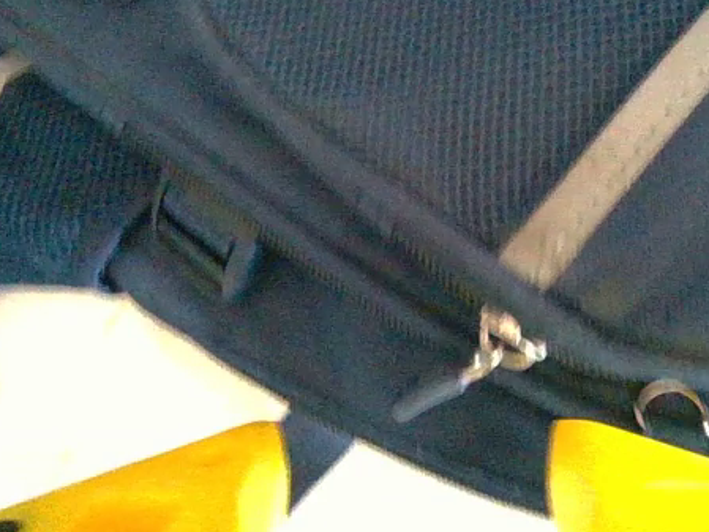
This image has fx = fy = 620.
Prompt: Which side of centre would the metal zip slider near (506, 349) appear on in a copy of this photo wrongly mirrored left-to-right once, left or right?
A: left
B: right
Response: A

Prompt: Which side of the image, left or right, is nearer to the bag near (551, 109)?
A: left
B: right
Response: B

